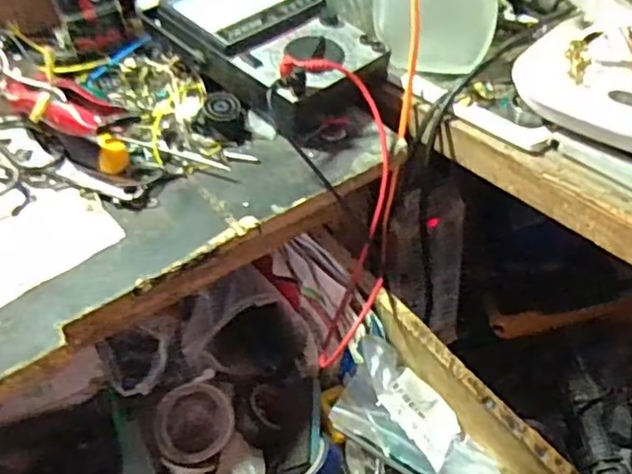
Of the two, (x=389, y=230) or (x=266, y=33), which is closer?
(x=266, y=33)

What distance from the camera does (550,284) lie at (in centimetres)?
75.0

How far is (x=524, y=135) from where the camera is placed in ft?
1.436

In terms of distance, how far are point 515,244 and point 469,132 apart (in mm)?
346

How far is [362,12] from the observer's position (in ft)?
1.684

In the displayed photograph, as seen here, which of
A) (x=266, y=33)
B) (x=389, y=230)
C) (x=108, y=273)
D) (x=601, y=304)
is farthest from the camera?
(x=601, y=304)

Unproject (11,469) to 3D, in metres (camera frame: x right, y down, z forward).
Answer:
(-0.225, 0.172, 0.463)

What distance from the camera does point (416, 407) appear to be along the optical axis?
45.9 centimetres

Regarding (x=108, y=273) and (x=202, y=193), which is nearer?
(x=108, y=273)

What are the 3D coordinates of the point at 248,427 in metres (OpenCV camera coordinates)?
(-0.053, 0.150, 0.493)

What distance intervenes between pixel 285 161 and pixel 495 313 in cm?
41.3

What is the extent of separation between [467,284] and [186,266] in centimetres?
46.6

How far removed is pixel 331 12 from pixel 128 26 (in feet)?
0.741

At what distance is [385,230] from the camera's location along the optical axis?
56.0 cm

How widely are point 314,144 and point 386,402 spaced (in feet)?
0.652

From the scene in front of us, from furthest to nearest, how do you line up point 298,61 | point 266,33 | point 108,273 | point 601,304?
point 601,304 > point 266,33 > point 298,61 > point 108,273

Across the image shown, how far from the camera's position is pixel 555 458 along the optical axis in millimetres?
388

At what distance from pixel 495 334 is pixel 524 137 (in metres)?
0.383

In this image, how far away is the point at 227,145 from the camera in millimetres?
480

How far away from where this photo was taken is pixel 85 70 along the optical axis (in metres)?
0.548

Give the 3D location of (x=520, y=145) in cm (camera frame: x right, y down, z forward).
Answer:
(14.2, -6.4, 43.7)

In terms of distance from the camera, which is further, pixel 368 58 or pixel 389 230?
pixel 389 230

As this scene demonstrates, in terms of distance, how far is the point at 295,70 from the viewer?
0.442 meters
